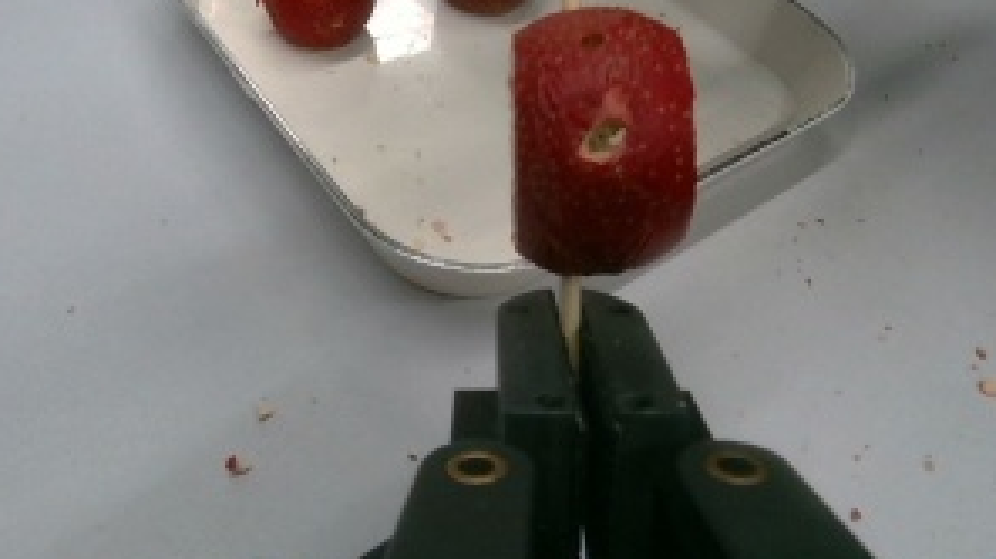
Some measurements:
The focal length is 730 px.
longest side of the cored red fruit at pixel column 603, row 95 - 2.7 cm.
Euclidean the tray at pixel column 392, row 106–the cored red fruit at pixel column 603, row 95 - 12.5 cm.
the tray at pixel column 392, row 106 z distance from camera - 18.5 cm.
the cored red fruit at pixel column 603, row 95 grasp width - 1.8 cm.
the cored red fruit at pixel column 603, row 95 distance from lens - 7.0 cm.
